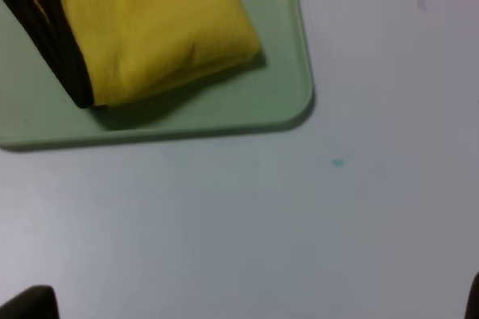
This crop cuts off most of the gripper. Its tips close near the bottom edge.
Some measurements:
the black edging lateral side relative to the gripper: left
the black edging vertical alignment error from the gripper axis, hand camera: 4.3 cm up
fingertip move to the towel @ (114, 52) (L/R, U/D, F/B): 9.0 cm to the left, 3.5 cm up, 24.5 cm forward
